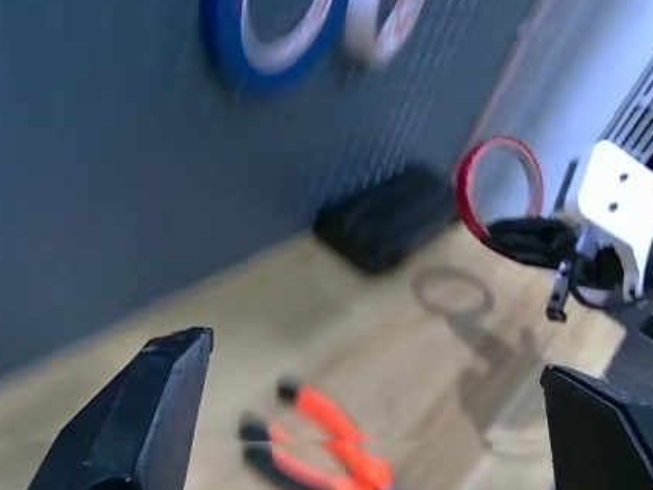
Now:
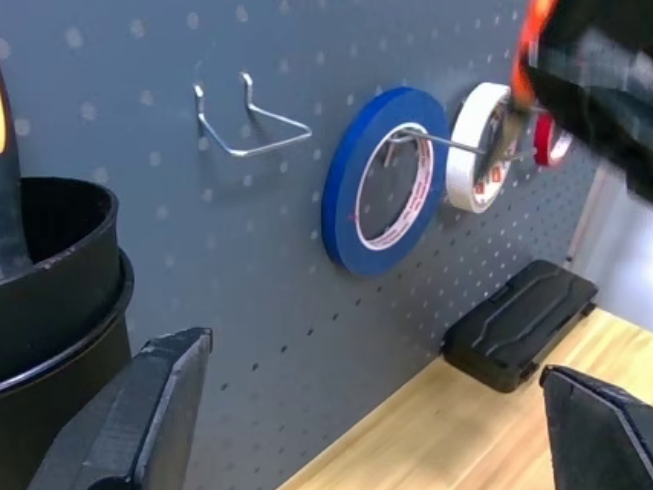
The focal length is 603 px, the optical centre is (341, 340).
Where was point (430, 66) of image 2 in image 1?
out of view
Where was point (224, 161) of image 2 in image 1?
out of view
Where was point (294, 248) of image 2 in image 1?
[163, 26]
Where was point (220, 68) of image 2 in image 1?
out of view
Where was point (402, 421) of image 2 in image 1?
[261, 291]
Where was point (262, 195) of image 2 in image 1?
out of view
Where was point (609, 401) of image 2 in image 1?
on the gripper
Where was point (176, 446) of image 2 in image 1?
on the gripper
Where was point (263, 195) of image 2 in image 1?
out of view
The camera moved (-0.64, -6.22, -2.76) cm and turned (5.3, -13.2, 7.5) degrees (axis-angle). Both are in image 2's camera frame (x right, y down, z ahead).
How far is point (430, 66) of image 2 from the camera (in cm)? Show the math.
Same point in image 1: out of view, so can't triangulate
Depth by eye ≈ 36.6 cm
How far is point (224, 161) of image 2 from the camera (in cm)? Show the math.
Same point in image 1: out of view, so can't triangulate
Depth by eye ≈ 27.6 cm
